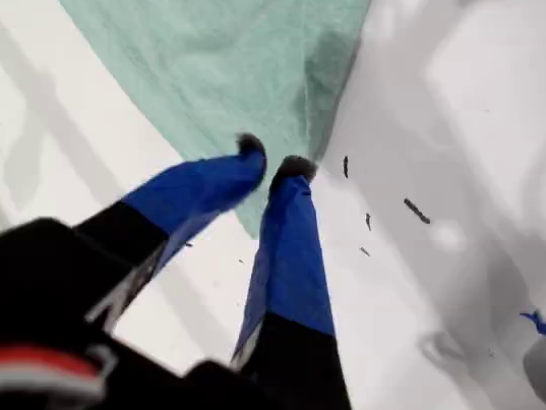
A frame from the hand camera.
i need the depth for pixel 153,95 The camera is 0.303 m from pixel 153,95.
Give me the depth of pixel 442,163. Maybe 0.216 m.
Distance of pixel 442,163 relative to pixel 373,18? Looks like 0.068 m.
Assess if pixel 373,18 is at a larger distance from the camera than pixel 95,71. Yes or no? no
Which is more close to camera, pixel 237,119 or pixel 535,309? Closer: pixel 535,309
How far back from the lens is pixel 386,284? Roughly 0.249 m from the viewpoint.
Judging from the image, how far is pixel 535,309 from pixel 386,284? Estimated: 0.065 m.
